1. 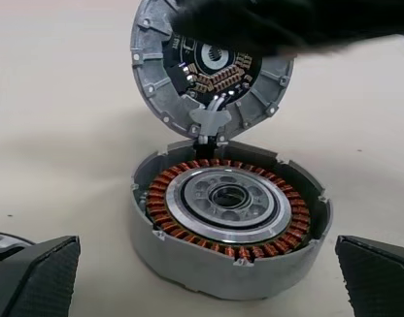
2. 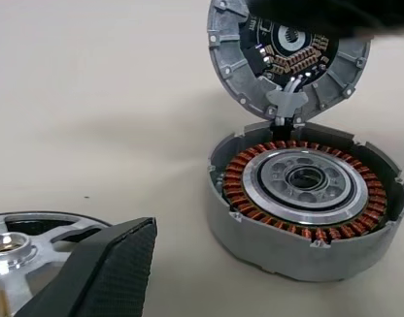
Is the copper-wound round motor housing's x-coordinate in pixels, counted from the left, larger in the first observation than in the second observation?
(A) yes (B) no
(B) no
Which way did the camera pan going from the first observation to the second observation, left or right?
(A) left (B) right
(A) left
